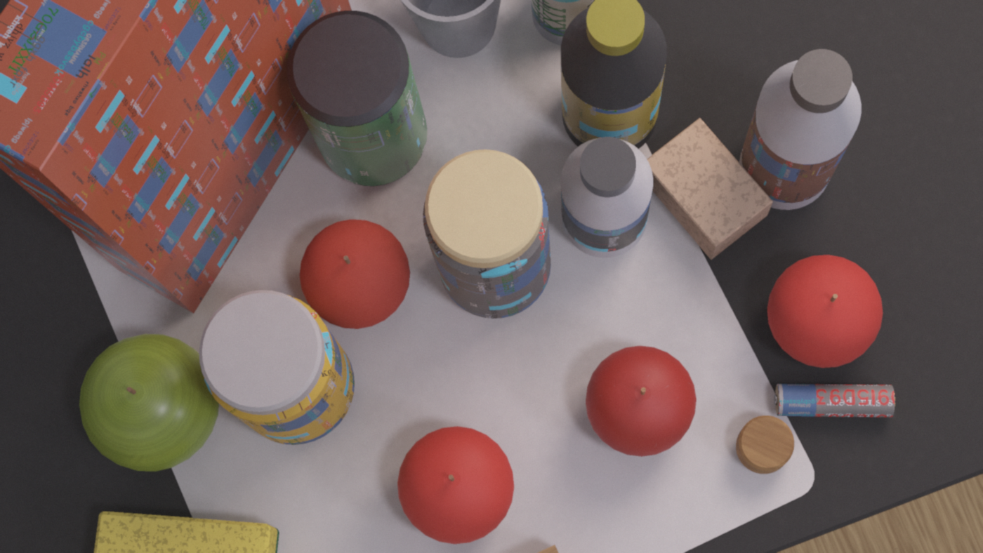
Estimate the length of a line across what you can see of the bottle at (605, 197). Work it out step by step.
Real size ~ 4.9 cm
Endpoints: (561, 197), (651, 197)
Size in pixels = 651 - 561 = 90 px
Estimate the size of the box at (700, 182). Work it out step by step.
Real size ~ 6.8 cm
Endpoints: (667, 143), (744, 233)
Size in pixels = sqrt((744 - 667)**2 + (233 - 143)**2) = 118 px
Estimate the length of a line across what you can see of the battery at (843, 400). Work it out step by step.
Real size ~ 6.7 cm
Endpoints: (774, 399), (894, 401)
Size in pixels = sqrt((894 - 774)**2 + (401 - 399)**2) = 120 px
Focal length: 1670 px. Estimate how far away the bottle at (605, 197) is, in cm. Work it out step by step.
Depth = focal length * real size / size in pixels = 1670 * 4.9 / 90 = 90.9 cm
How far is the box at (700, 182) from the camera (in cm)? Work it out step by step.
Depth = focal length * real size / size in pixels = 1670 * 6.8 / 118 = 96.2 cm
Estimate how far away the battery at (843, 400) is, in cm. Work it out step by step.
Depth = focal length * real size / size in pixels = 1670 * 6.7 / 120 = 93.2 cm
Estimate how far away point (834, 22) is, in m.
1.01
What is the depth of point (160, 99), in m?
0.78
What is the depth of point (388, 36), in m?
0.90
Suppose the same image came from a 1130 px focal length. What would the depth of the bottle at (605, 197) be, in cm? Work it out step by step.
Depth = focal length * real size / size in pixels = 1130 * 4.9 / 90 = 61.5 cm
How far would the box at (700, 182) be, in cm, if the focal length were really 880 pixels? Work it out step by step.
Depth = focal length * real size / size in pixels = 880 * 6.8 / 118 = 50.7 cm
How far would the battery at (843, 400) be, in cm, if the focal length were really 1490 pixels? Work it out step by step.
Depth = focal length * real size / size in pixels = 1490 * 6.7 / 120 = 83.2 cm
